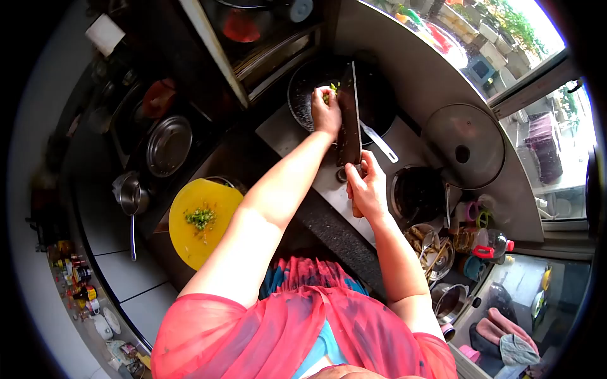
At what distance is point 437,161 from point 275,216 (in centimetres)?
62.1

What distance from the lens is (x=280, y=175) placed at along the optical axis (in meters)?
0.319

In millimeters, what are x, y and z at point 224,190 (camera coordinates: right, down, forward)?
(-286, -13, 649)

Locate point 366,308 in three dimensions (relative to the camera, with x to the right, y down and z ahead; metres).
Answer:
(0.096, 0.177, 0.253)

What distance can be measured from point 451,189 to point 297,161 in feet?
2.486

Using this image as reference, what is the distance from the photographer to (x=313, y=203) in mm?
624

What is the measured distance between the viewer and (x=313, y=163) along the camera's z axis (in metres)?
0.355

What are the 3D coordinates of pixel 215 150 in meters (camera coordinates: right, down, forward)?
(-0.336, -0.161, 0.667)

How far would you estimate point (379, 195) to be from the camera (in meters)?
0.322

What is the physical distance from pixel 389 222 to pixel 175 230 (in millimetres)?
715

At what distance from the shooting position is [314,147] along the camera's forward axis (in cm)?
35.0

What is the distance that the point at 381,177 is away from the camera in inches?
13.15

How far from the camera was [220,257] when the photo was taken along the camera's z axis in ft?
0.744

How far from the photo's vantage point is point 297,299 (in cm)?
27.2

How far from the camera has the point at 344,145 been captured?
392 mm
